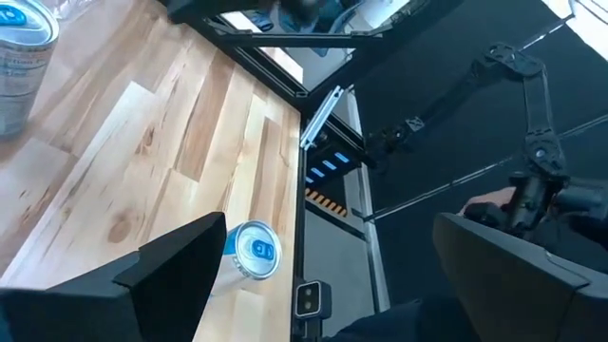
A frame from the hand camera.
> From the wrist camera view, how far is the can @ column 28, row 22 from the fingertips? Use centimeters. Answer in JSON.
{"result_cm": 26.2}
